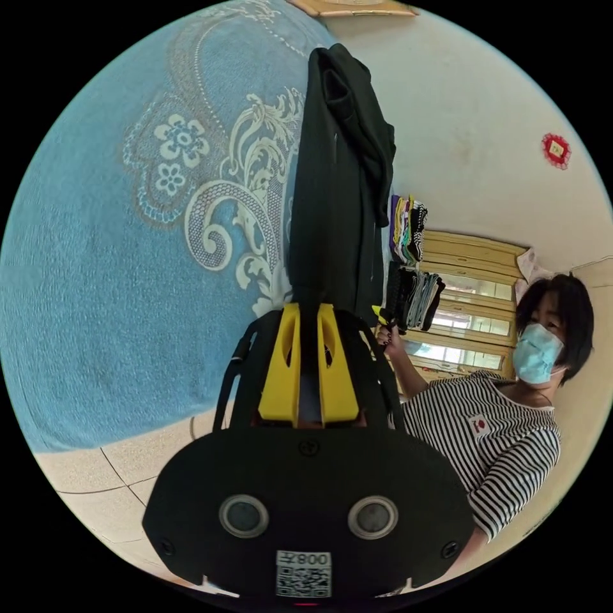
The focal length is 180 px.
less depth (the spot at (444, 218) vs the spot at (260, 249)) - The spot at (260, 249)
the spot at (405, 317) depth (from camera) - 118.9 centimeters
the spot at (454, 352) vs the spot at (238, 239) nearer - The spot at (238, 239)
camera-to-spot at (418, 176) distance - 92.8 centimeters
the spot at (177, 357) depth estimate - 9.5 centimeters
